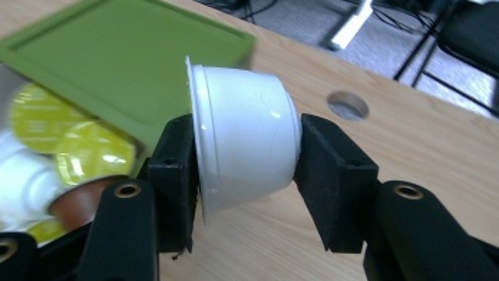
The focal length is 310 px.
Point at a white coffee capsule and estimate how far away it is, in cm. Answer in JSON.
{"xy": [245, 141], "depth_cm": 8.8}
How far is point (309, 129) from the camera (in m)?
0.092
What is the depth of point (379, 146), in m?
0.335
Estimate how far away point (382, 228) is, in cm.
6.7
